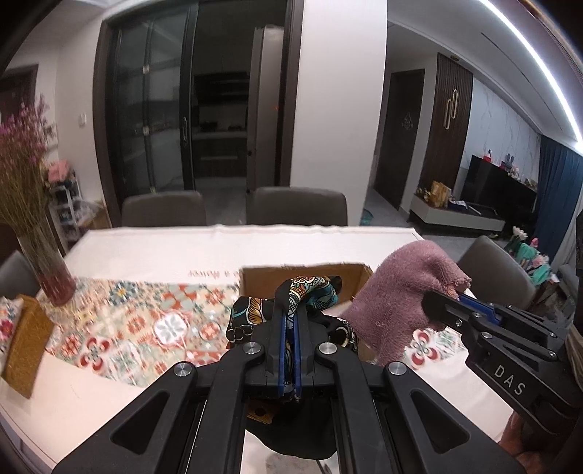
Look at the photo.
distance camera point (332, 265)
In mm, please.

Around 405 mm

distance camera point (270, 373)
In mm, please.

Around 67 mm

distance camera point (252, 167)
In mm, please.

Around 1712 mm

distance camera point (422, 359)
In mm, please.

Around 387 mm

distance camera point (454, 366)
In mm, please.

Around 358 mm

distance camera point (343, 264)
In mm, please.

Around 405 mm

